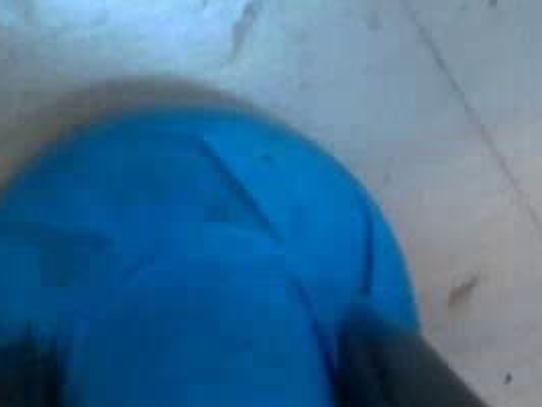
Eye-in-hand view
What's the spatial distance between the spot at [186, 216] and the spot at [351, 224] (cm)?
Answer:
Just about 2.0cm.
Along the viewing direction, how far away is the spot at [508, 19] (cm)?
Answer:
Roughly 14.9cm.
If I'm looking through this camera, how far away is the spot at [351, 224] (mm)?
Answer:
About 131mm from the camera.
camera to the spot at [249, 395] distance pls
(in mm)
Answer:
Depth: 95mm.
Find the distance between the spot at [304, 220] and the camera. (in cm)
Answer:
It's about 12.7cm away.
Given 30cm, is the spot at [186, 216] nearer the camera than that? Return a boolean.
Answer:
True
